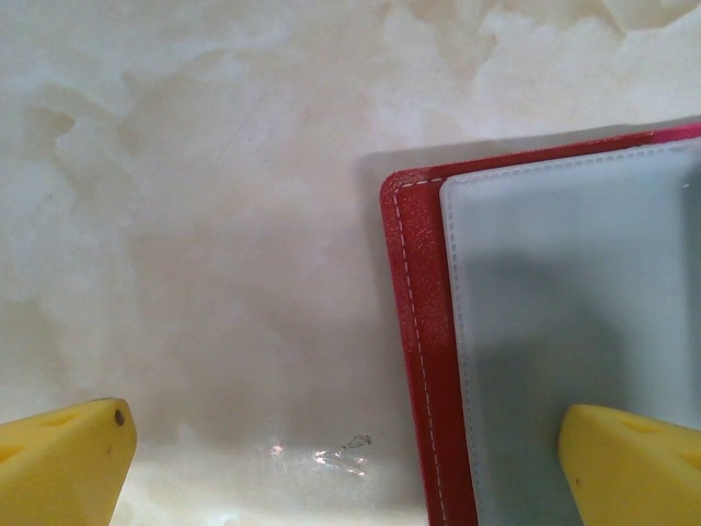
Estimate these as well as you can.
Prompt: move needed by the fingertips to reach the card holder located at <414, 329>, gripper frame
Give it in inches.
Response: I'd say 0.6 in to the right, 0.6 in up and 0.6 in forward.

